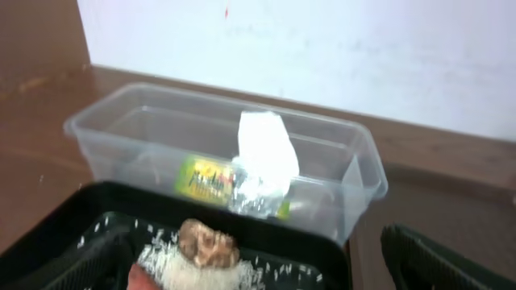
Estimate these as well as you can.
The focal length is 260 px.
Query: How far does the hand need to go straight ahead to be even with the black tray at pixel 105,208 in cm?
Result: 15 centimetres
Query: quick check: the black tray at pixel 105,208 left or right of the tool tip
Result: Left
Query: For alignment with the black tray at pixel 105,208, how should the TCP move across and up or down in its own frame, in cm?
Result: Left: 17 centimetres / down: 11 centimetres
